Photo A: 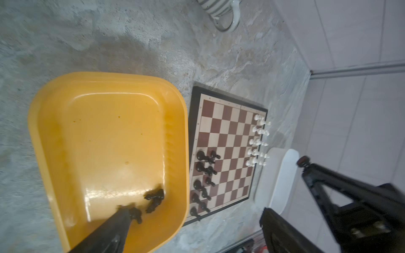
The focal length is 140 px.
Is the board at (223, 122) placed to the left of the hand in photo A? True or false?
False.
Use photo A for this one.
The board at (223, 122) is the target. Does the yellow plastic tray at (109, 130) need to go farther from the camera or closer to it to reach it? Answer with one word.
Farther.
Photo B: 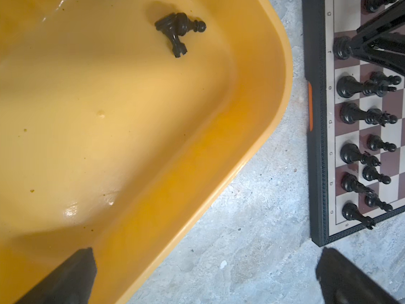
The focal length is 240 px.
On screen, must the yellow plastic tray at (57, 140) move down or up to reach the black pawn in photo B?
Down.
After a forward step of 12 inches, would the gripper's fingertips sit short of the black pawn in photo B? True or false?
False.
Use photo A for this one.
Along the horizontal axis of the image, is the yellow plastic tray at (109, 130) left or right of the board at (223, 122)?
Left.
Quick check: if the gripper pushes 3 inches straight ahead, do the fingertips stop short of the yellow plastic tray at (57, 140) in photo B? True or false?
True.
